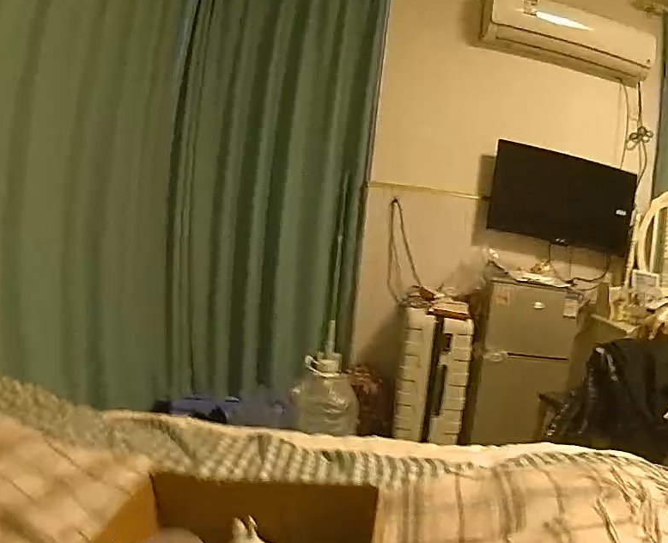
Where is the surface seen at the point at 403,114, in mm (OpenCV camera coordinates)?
(307, -757, 2442)

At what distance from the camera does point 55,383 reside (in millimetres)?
1484

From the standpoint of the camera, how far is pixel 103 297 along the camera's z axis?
1833 millimetres

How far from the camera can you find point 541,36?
222.3 centimetres

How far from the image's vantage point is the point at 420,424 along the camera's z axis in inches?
82.19

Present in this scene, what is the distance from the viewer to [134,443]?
0.63m

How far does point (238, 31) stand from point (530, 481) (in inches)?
99.21

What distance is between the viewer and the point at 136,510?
1.326 ft

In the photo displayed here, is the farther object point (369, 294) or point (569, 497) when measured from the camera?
point (369, 294)

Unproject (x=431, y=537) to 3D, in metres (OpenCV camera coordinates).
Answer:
(0.092, 0.253, 0.456)

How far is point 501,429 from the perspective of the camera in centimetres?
208.4

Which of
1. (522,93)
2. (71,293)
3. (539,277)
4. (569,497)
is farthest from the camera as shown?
(522,93)

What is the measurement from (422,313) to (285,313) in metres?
0.75

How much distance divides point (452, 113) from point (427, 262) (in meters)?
0.73

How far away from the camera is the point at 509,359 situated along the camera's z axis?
207.0 centimetres

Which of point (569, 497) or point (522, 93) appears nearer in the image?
point (569, 497)

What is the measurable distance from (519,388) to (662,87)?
181.7 centimetres

